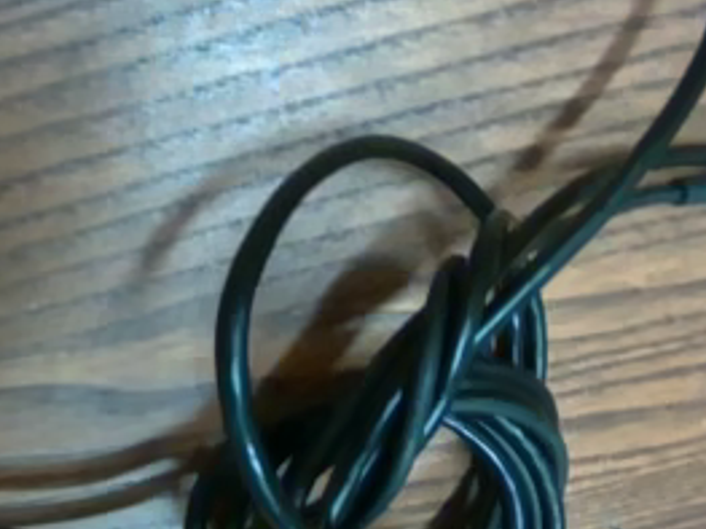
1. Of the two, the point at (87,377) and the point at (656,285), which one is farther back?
point at (656,285)
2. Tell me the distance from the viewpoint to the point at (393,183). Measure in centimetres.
18.9
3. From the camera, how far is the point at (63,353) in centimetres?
17.5
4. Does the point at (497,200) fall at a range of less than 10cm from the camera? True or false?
false
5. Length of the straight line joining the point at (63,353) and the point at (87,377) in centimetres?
0.7
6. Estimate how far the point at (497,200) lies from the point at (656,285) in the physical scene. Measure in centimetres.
4.8
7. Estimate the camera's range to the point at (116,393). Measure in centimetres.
18.0
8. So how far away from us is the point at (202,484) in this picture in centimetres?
17.9
